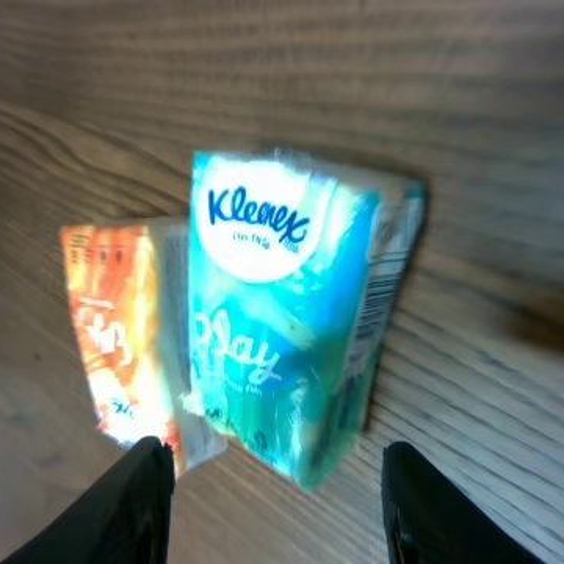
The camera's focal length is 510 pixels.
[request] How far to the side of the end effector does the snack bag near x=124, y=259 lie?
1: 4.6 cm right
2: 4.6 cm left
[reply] 2
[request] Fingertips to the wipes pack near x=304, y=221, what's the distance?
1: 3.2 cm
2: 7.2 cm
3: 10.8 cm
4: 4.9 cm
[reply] 4
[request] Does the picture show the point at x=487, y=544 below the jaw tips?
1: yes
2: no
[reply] 1
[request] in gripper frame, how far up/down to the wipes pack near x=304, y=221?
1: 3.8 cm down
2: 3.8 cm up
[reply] 2
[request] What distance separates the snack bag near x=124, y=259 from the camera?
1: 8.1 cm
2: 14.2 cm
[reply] 2
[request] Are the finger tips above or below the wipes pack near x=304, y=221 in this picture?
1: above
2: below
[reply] 2
